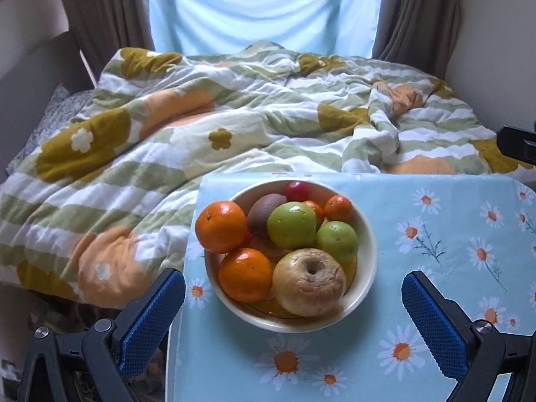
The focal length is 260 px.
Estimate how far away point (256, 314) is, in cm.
25.0
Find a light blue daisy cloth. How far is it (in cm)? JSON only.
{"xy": [358, 387], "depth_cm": 21.7}
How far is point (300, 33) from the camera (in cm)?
127.7
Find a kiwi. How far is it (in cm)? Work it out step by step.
Location: (262, 208)
Opposite edges: (253, 234), (274, 193)
Size in pixels = sqrt((274 - 253)^2 + (234 - 193)^2) = 46 px
True size: about 5.9 cm
Depth = focal length * true size / size in pixels = 260 * 5.9 / 46 = 33.3 cm
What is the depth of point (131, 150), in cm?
64.7
